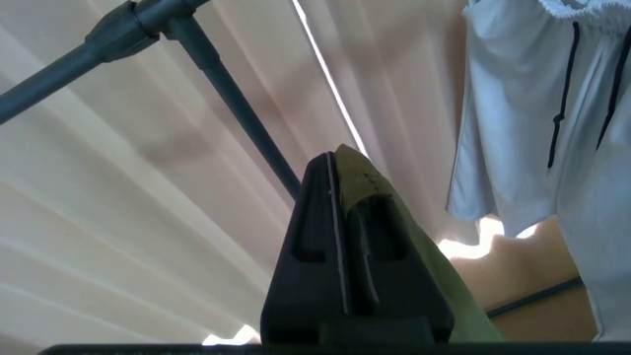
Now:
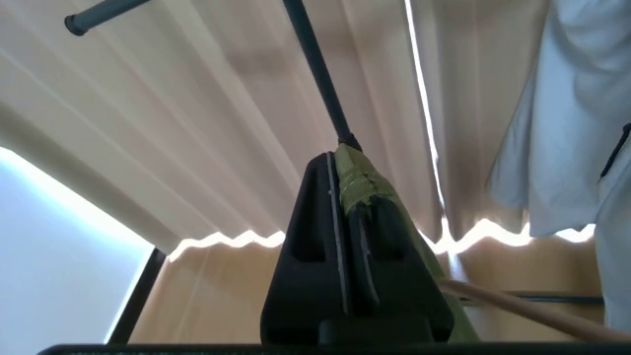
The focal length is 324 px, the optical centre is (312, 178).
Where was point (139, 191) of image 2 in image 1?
[54, 339]
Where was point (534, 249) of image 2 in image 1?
[495, 256]
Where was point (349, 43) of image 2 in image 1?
[271, 107]
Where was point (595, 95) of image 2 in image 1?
[522, 97]
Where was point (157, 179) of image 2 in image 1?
[77, 316]
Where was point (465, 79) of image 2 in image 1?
[390, 115]
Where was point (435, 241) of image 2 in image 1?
hidden
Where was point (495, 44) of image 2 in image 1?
[407, 78]
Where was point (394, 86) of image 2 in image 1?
[327, 137]
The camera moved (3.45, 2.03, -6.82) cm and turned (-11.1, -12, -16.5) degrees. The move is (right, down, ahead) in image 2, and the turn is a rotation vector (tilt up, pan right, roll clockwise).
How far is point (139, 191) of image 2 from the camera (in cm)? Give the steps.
Match in image 1: (54, 339)
Lens distortion: small
Without the rotation = (54, 339) rotated by (11.1, 12, 16.5) degrees = (139, 197)
Shift in y = 197 − 191 = 6 px, too small to triangulate
Estimated depth ≈ 134.5 cm
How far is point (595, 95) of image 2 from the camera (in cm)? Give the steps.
Match in image 1: (522, 97)
Lens distortion: small
Without the rotation = (522, 97) rotated by (11.1, 12, 16.5) degrees = (682, 96)
Shift in x = 682 − 595 = 87 px
Pixels from centre = 682 − 312 = 370 px
Depth = (focal length × move right − pixels from centre × move ahead) / shift = (324 × 3.45 − 370 × (-6.82)) / 87 = (1117.8 − (-2523.4)) / 87 = 3641.2 / 87 = 41.9 cm
